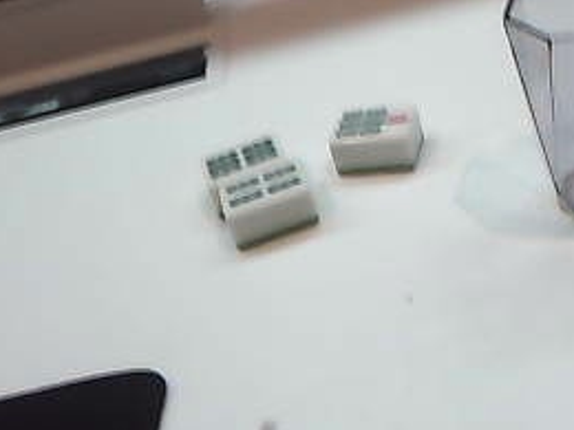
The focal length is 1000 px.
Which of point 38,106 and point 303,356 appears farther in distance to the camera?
point 38,106

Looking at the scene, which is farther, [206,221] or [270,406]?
[206,221]

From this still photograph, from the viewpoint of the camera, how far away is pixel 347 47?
0.669m

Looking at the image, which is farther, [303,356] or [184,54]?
[184,54]

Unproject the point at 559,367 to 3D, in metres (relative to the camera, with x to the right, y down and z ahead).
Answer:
(0.106, 0.059, 0.391)

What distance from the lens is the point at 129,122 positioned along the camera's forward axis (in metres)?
0.667

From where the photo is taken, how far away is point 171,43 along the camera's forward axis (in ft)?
2.479

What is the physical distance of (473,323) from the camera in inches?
16.68

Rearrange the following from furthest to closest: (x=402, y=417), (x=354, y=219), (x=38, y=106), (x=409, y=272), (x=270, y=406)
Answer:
(x=38, y=106), (x=354, y=219), (x=409, y=272), (x=270, y=406), (x=402, y=417)

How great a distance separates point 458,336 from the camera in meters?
0.420

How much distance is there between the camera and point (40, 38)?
2.523 feet

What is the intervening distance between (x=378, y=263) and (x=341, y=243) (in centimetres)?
2.7

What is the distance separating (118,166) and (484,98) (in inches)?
8.87

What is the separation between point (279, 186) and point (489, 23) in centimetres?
22.2

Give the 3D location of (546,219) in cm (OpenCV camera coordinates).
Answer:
(12.1, 0.3, 46.4)

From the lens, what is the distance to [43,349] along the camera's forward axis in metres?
0.495

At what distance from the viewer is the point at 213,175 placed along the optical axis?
0.536 metres

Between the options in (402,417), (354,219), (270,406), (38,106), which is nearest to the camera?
(402,417)

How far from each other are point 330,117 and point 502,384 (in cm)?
24.8

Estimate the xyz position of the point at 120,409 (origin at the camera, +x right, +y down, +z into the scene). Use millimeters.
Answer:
(-69, 80, 444)

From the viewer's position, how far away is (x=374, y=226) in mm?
498

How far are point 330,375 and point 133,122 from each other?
0.296m
